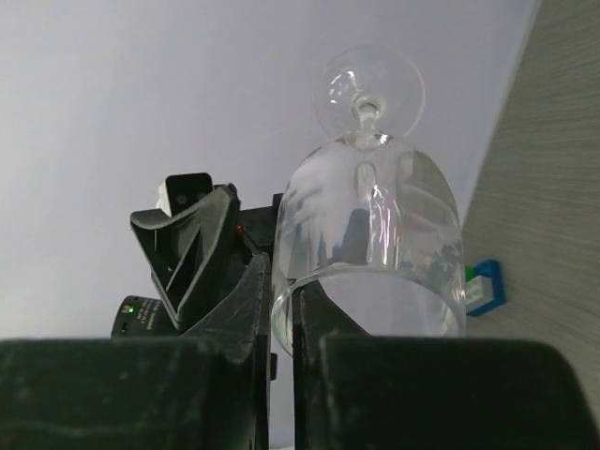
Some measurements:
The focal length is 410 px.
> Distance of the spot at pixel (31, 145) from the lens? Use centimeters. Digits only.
64.1
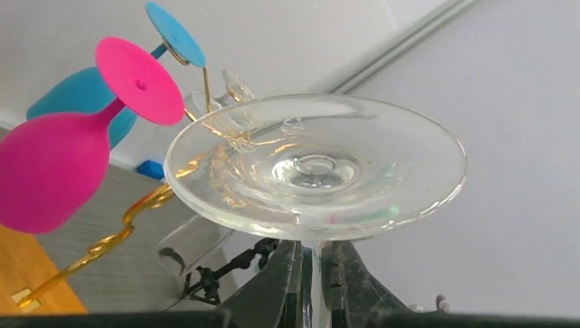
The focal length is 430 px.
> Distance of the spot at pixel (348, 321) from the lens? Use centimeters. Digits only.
7.3
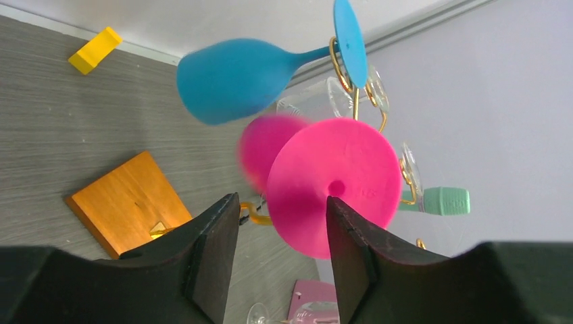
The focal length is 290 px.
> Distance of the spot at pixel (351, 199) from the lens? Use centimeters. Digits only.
15.2
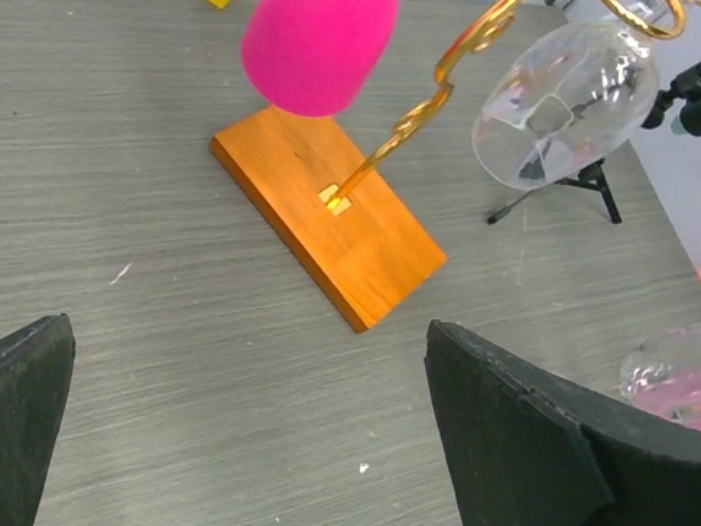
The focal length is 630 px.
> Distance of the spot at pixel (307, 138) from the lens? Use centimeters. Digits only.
57.4
